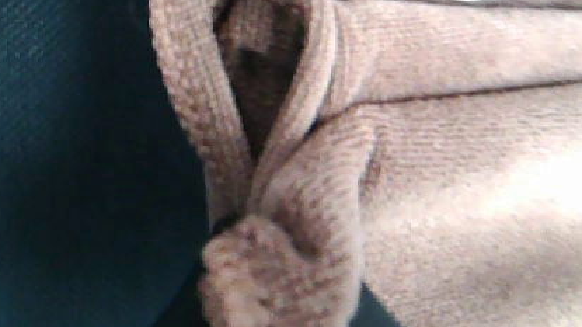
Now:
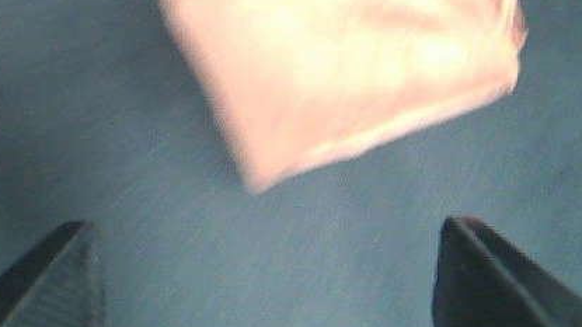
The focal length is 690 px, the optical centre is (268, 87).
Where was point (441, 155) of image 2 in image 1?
out of view
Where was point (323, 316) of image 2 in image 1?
out of view
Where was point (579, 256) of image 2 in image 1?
out of view
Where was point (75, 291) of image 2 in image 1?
on the gripper
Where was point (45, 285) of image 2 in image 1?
on the gripper
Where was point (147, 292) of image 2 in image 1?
out of view
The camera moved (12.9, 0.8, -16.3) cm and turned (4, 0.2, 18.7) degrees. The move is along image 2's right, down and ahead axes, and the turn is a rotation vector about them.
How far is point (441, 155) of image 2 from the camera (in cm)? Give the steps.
Match in image 1: out of view, so can't triangulate
Depth ≈ 41.8 cm
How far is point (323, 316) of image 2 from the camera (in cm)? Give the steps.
Match in image 1: out of view, so can't triangulate
Depth ≈ 38.9 cm
